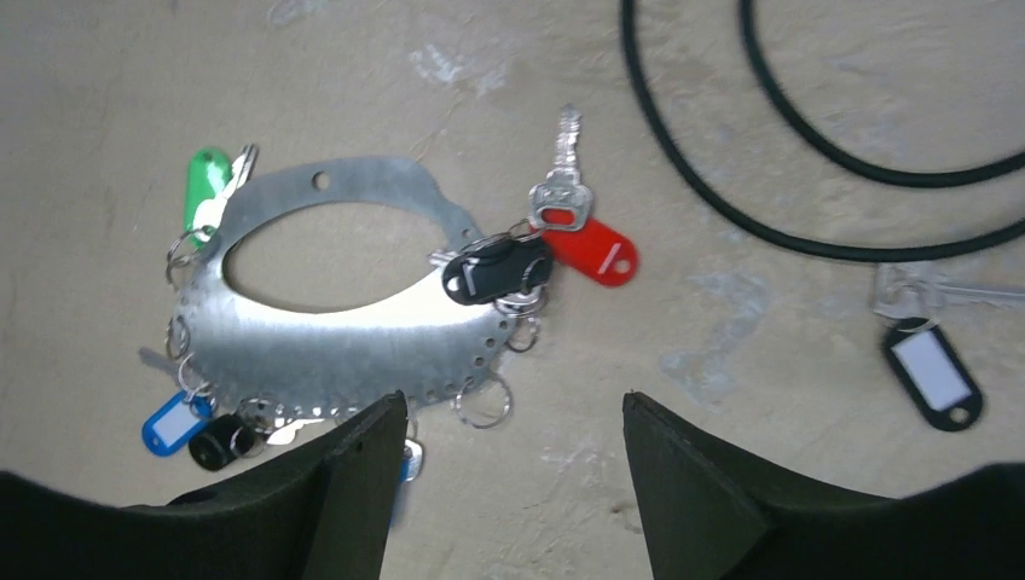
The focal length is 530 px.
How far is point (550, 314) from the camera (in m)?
0.229
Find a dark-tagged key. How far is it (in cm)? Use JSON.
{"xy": [930, 371], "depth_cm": 19.6}
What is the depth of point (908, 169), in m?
0.196
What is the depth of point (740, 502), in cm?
7.0
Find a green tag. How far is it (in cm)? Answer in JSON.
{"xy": [208, 163], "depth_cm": 25.4}
